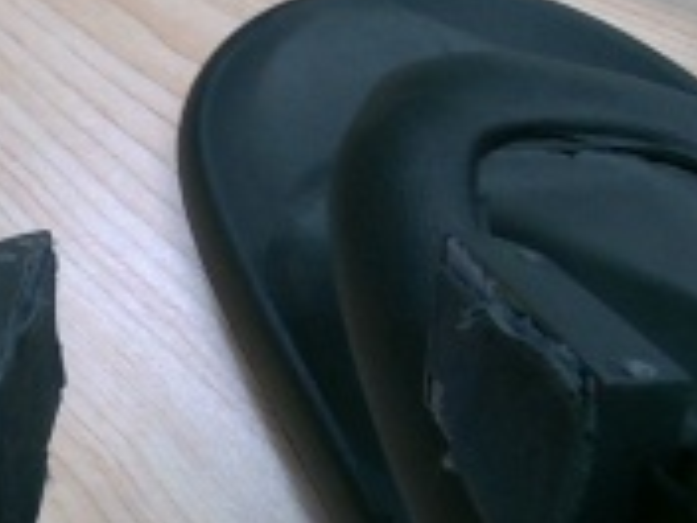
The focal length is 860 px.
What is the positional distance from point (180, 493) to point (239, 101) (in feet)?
0.31

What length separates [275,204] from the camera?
7.59 inches

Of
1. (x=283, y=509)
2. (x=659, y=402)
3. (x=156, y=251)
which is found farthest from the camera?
(x=156, y=251)

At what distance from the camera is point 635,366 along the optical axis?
0.249 ft

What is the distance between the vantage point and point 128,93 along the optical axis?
0.22m

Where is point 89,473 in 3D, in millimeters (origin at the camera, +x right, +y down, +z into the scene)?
(-52, 43, 168)

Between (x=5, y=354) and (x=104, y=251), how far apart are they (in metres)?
0.13

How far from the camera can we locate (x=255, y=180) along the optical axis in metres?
0.20

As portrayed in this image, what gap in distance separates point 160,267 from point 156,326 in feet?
0.05

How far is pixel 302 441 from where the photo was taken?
0.17m

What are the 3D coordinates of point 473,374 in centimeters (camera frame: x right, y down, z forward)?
(1.2, 1.1, 9.0)

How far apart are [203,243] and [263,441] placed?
0.157ft

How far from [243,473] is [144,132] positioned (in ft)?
0.31

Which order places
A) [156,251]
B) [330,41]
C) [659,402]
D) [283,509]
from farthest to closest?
[330,41]
[156,251]
[283,509]
[659,402]

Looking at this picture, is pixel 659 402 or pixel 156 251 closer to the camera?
pixel 659 402

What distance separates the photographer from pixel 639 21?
0.773 ft

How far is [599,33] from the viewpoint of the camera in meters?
0.23

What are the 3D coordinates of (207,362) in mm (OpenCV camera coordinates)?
(-30, 22, 181)

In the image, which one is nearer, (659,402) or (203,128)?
(659,402)

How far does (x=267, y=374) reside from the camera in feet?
0.58

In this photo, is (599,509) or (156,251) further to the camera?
(156,251)

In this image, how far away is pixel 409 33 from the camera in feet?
0.74

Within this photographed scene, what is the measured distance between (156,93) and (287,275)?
2.85 inches
